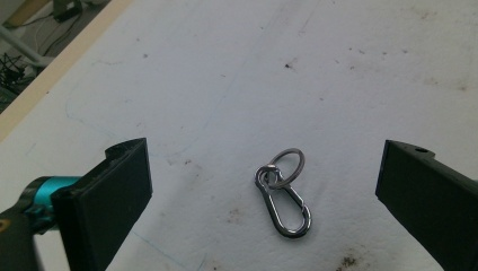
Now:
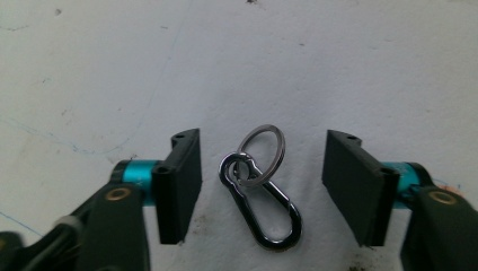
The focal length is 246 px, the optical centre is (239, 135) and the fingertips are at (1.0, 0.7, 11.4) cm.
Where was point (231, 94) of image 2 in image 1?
[268, 126]
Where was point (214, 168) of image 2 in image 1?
[249, 176]
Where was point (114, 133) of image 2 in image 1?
[175, 143]
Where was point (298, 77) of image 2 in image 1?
[317, 120]
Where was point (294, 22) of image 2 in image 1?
[317, 83]
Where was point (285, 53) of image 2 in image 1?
[309, 103]
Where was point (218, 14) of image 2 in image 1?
[263, 71]
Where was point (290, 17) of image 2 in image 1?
[314, 80]
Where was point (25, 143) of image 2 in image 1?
[104, 143]
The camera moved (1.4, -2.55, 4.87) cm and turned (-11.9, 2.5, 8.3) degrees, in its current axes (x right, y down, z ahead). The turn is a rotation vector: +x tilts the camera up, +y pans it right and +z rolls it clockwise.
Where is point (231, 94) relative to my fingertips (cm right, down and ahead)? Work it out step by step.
Match in image 1: (268, 126)
Lens distortion: small
With the camera's turn undone = (268, 126) rotated by (11.9, -2.5, -8.3) degrees = (252, 71)
Shift in y = 71 - 94 = -23 px
Pixels from centre = 71 - 135 = -64 px
Depth = (focal length * move down - pixels from centre * move ahead) / shift = (246 * (-2.55) - (-64) * 4.87) / (-23) = (-627.3 - (-311.68)) / (-23) = -315.62 / (-23) = 13.7 cm
Right of the camera = (x - centre x) * depth / focal length = (231 - 239) * 13.7 / 246 = -0.4 cm
Down from the camera = (y - centre y) * depth / focal length = (94 - 135) * 13.7 / 246 = -2.3 cm
Offset = (right, down, depth) - fingertips = (-0.4, -2.3, 13.7) - (1.0, 0.7, 11.4) = (-1.4, -3.0, 2.3) cm
Between the fingers? no
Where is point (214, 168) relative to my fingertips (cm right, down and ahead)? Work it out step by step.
Match in image 1: (249, 176)
Lens distortion: small
With the camera's turn undone = (249, 176) rotated by (11.9, -2.5, -8.3) degrees = (240, 124)
Shift in y = 124 - 168 = -44 px
Pixels from centre = 124 - 135 = -11 px
Depth = (focal length * move down - pixels from centre * move ahead) / shift = (246 * (-2.55) - (-11) * 4.87) / (-44) = (-627.3 - (-53.57)) / (-44) = -573.73 / (-44) = 13.0 cm
Right of the camera = (x - centre x) * depth / focal length = (214 - 239) * 13.0 / 246 = -1.3 cm
Down from the camera = (y - centre y) * depth / focal length = (168 - 135) * 13.0 / 246 = 1.7 cm
Offset = (right, down, depth) - fingertips = (-1.3, 1.7, 13.0) - (1.0, 0.7, 11.4) = (-2.3, 1.0, 1.6) cm
Between the fingers? maybe
